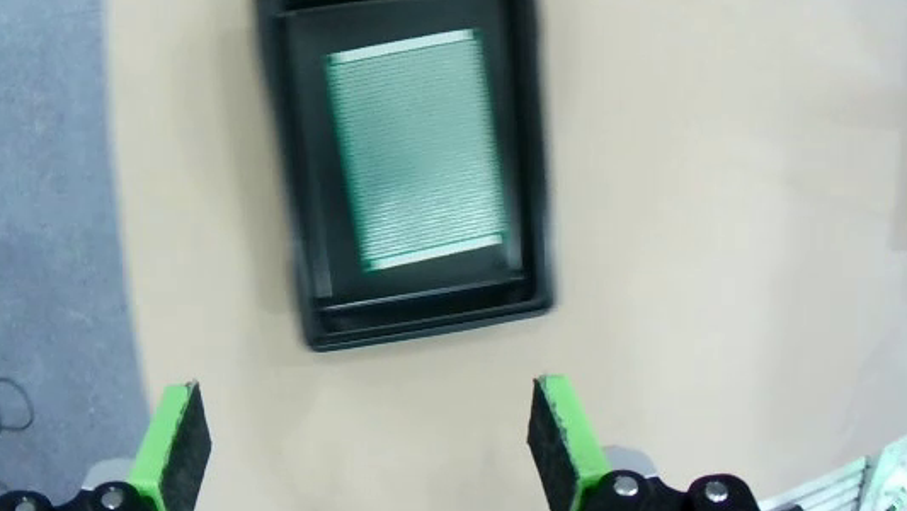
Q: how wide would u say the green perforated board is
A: 8.4 centimetres.
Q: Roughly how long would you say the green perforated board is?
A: 11.9 centimetres.
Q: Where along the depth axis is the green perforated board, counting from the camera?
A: 32.0 centimetres.
